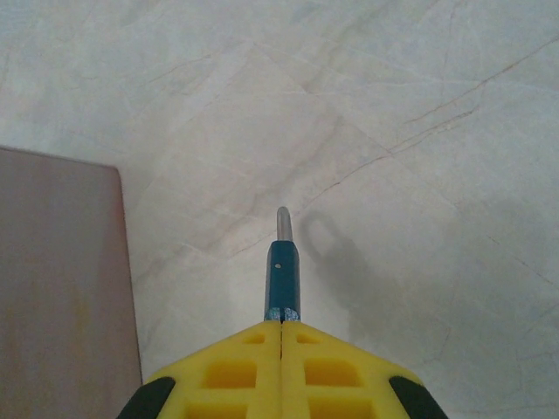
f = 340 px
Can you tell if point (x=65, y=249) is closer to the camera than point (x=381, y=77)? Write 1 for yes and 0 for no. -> 0
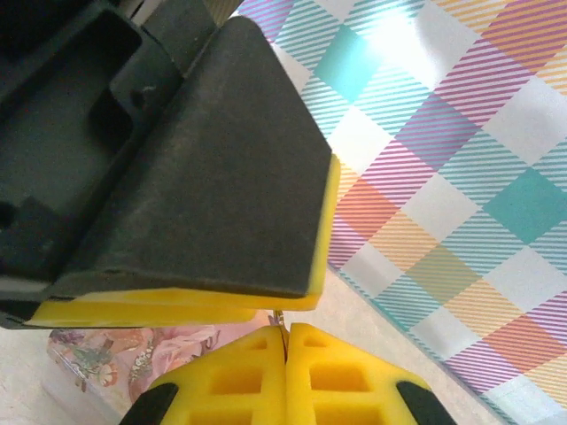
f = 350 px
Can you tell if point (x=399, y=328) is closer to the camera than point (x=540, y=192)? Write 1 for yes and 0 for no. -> 0
